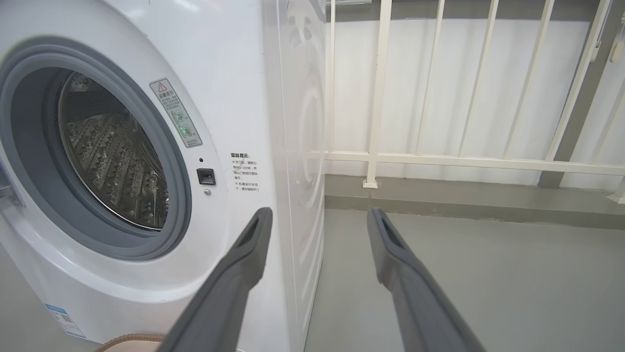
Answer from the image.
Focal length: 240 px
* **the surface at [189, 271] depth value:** 38cm
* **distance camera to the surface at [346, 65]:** 98cm
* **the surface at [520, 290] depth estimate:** 65cm
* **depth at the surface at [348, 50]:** 96cm
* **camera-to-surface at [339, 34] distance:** 94cm
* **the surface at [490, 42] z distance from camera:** 89cm
